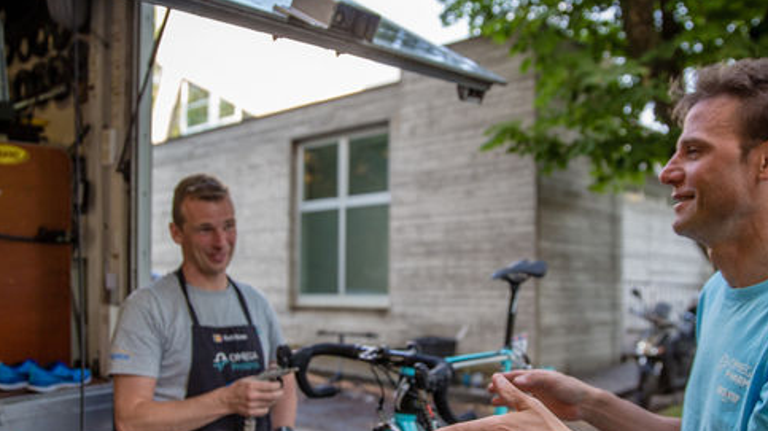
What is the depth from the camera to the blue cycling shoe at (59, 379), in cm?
310.9
